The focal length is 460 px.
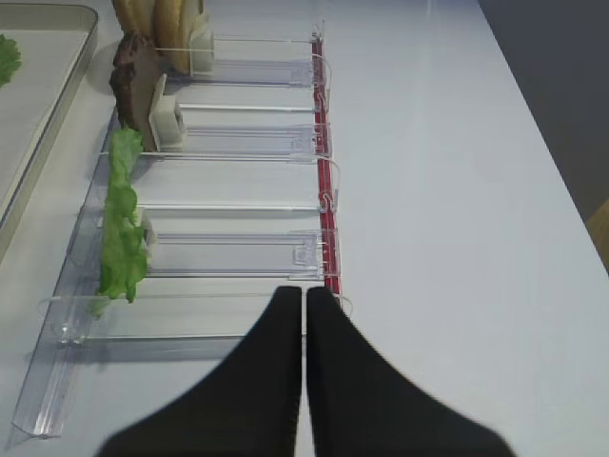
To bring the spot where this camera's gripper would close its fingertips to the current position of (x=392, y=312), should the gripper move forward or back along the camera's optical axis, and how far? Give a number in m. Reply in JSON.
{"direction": "forward", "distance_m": 0.194}

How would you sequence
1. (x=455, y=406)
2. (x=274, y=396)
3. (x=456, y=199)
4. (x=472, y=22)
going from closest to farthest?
(x=274, y=396)
(x=455, y=406)
(x=456, y=199)
(x=472, y=22)

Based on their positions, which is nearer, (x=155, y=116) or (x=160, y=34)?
(x=155, y=116)

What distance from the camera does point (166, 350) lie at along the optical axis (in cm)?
29.3

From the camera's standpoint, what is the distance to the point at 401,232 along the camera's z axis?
35.8cm

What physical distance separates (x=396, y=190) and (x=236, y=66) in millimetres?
217

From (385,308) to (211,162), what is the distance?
0.618ft

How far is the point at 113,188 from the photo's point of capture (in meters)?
0.24

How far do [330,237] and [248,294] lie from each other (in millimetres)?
76

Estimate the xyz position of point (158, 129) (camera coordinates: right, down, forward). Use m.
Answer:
(-0.118, -0.067, 0.370)

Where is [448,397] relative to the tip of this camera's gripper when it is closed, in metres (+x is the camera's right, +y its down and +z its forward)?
(0.086, 0.086, 0.162)

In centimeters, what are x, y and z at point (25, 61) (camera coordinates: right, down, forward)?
(-27.7, -15.0, 46.0)

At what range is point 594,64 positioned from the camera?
610mm

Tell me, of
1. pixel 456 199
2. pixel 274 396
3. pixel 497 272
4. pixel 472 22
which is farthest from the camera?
pixel 472 22

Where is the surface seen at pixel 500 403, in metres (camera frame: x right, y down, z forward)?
(0.117, 0.115, 0.284)

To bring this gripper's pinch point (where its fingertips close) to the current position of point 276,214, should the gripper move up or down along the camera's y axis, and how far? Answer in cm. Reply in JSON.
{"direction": "up", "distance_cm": 2.5}

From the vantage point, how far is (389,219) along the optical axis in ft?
1.20

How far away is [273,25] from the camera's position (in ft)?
1.73

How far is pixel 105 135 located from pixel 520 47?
513mm

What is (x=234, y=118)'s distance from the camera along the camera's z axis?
1.402ft

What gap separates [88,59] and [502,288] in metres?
0.43

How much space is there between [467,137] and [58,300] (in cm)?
35.8

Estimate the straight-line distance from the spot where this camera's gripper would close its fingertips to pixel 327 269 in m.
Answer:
0.21

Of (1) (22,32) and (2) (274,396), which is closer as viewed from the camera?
(2) (274,396)

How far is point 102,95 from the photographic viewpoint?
1.435 ft

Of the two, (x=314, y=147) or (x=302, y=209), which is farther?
(x=314, y=147)

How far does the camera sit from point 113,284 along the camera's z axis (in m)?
0.27
